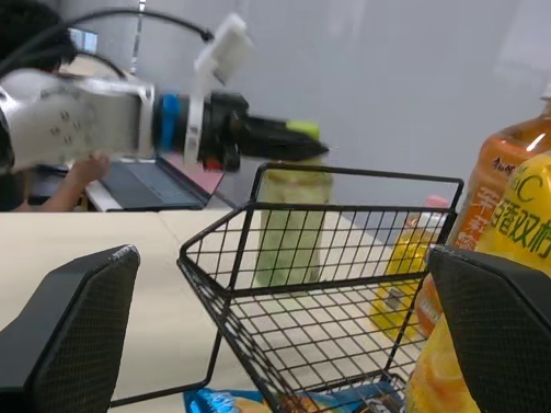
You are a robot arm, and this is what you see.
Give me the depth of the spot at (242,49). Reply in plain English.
The camera sees the spot at (242,49) at a depth of 13.1 inches.
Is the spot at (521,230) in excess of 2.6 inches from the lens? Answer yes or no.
Yes.
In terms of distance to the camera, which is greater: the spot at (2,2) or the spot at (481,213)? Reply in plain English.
Measured from the camera, the farther of the spot at (2,2) and the spot at (481,213) is the spot at (2,2).
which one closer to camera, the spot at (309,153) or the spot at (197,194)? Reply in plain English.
Between the spot at (309,153) and the spot at (197,194), the one more in the foreground is the spot at (309,153).
